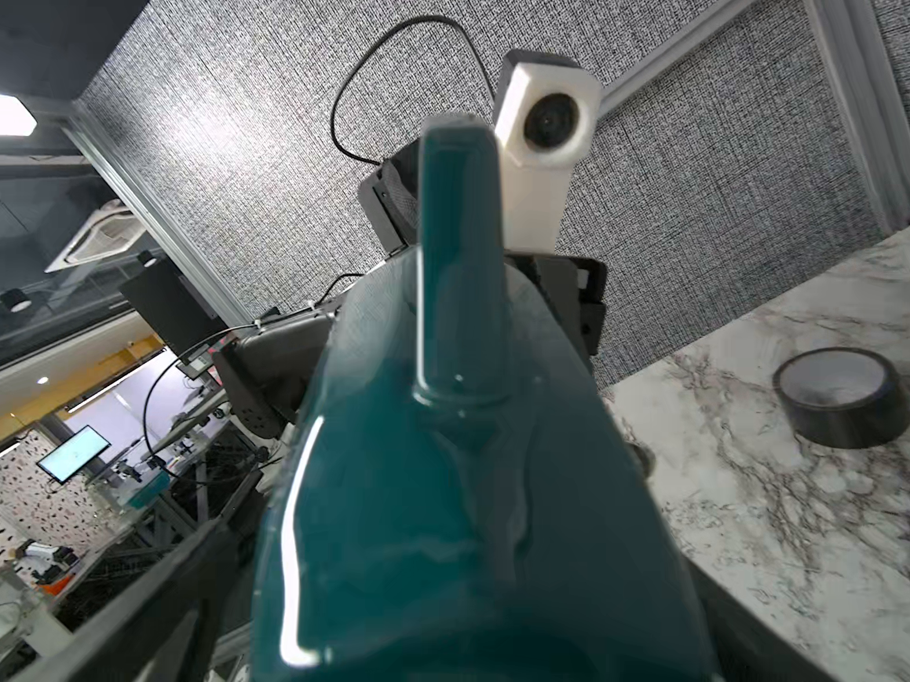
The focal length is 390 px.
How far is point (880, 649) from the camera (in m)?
0.284
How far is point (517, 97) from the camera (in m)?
0.151
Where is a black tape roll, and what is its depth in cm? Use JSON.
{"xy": [839, 386], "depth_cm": 44.0}
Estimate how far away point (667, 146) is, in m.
0.625
